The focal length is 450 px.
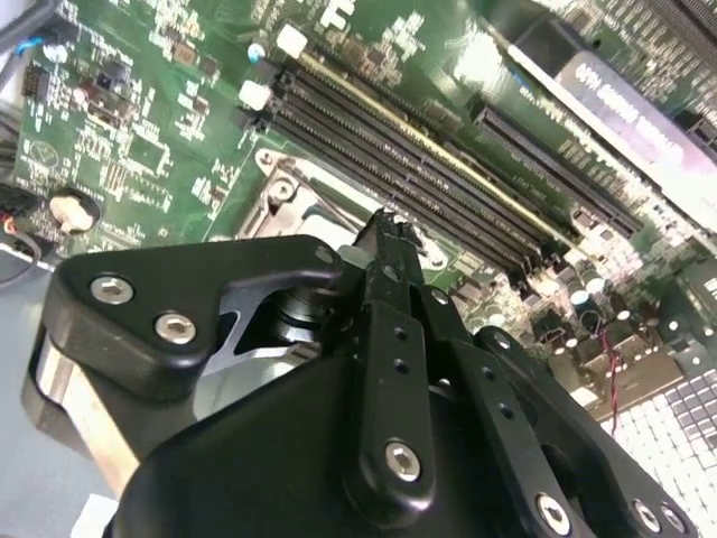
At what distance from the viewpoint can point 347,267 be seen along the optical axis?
12.0cm

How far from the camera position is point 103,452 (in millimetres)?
66

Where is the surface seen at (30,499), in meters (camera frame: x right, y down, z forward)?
(-0.126, 0.090, 0.170)

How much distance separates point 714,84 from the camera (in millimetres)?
157

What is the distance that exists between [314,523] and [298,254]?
0.200ft

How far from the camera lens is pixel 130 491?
5.2 cm

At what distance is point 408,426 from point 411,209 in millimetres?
140

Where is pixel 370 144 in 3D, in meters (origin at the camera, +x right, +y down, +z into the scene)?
(0.006, -0.050, 0.181)

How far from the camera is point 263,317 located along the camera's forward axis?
0.107 metres

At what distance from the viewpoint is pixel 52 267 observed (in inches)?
9.21

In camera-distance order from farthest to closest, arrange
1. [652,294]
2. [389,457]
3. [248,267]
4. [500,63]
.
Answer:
[652,294] > [500,63] > [248,267] > [389,457]

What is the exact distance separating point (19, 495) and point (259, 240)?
0.158 meters

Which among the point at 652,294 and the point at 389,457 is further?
the point at 652,294

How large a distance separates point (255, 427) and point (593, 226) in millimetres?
183

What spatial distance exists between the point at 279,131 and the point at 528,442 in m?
0.145

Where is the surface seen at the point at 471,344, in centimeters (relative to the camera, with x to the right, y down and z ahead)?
(2.8, 1.9, 10.9)

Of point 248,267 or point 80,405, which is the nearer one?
point 80,405

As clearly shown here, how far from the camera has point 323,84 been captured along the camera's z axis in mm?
165

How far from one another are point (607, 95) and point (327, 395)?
0.088 m

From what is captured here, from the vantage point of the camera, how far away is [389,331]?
0.090 meters

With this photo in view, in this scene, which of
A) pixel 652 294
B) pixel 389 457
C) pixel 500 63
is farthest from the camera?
pixel 652 294

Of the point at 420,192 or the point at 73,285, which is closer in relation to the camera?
the point at 73,285

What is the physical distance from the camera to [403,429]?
2.66 inches
